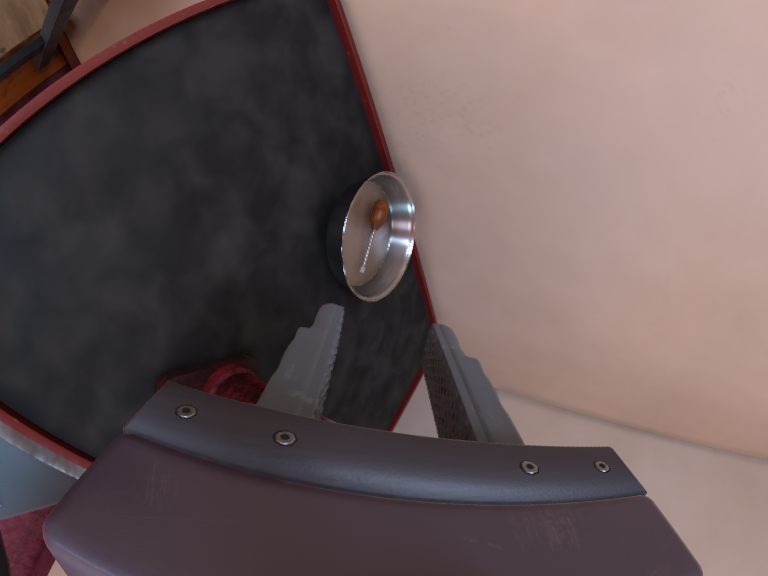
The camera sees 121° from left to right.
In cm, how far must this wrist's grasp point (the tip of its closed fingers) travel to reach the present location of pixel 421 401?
70.7

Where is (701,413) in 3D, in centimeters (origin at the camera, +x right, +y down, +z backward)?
(60.4, 23.9, -47.8)

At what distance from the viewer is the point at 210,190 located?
0.259m

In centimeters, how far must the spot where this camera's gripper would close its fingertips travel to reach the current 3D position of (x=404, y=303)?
40.5

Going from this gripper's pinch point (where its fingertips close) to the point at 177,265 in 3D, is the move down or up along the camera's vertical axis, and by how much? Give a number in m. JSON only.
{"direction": "up", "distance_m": 0.042}

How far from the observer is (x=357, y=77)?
36.2cm

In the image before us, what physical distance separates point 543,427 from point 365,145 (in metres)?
0.677

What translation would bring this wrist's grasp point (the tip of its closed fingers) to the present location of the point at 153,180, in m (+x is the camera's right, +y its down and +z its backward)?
(-0.163, -0.101, -0.031)

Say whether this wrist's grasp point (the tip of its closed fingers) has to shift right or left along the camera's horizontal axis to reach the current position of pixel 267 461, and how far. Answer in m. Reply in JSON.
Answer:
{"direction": "left", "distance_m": 0.020}

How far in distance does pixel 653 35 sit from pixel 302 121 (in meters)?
0.329

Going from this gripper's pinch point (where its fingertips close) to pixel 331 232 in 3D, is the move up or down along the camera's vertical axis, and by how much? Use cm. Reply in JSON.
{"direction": "up", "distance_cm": 8.1}

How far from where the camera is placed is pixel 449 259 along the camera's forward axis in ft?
1.804

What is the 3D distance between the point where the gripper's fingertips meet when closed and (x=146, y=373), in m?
0.199

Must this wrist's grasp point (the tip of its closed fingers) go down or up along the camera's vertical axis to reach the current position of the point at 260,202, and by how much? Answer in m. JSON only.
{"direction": "up", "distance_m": 0.100}

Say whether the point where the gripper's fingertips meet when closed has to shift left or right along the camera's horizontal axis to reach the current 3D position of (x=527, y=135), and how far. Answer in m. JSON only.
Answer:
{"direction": "right", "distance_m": 0.147}

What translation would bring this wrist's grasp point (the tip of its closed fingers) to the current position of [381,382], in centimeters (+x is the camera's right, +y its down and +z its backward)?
(-0.4, 12.9, -39.7)

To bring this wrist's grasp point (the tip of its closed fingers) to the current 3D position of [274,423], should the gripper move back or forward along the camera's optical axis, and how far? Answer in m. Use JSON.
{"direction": "back", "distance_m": 0.117}

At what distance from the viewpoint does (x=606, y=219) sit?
0.352 metres

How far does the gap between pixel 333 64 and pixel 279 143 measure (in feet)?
0.375

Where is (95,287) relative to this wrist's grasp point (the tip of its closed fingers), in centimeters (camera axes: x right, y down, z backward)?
(-19.6, -2.5, -1.0)
